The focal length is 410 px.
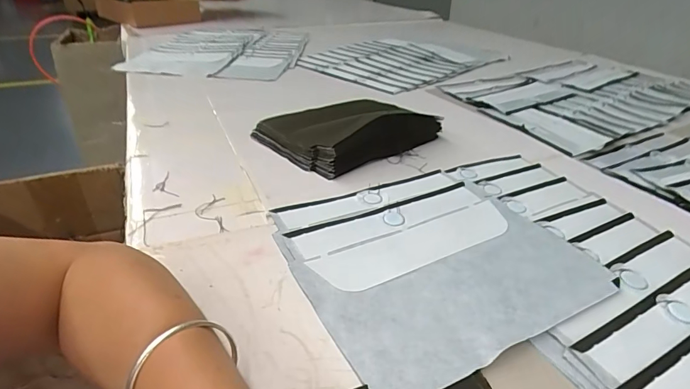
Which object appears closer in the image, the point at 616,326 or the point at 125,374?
the point at 125,374

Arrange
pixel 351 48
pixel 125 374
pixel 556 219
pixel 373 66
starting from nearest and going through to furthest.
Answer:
1. pixel 125 374
2. pixel 556 219
3. pixel 373 66
4. pixel 351 48

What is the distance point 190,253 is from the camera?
14.79 inches

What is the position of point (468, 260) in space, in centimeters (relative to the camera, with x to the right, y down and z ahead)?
(11.6, 6.2, 38.2)

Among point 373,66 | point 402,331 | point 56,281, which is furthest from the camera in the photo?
point 373,66

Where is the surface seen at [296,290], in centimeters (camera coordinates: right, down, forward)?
(-4.1, 8.1, 34.7)

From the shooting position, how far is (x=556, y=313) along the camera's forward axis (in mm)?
327

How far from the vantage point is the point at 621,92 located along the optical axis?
2.838 ft

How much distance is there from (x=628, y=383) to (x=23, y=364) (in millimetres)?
491

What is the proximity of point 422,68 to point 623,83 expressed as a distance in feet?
1.50

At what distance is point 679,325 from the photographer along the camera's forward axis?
1.063ft

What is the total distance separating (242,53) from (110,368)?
0.99 m

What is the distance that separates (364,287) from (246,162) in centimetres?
38.0

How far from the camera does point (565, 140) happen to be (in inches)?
26.85

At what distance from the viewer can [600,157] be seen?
0.65 meters

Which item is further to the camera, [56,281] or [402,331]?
[402,331]

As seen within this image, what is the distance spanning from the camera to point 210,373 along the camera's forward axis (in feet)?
0.66

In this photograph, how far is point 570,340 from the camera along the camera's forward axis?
31.1 cm

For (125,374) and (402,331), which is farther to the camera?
(402,331)

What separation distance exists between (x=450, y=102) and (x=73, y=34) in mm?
1479

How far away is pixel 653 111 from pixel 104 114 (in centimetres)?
161.4

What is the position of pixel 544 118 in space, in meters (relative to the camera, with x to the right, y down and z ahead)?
(0.370, -0.140, 0.756)

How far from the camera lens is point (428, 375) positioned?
27.9cm
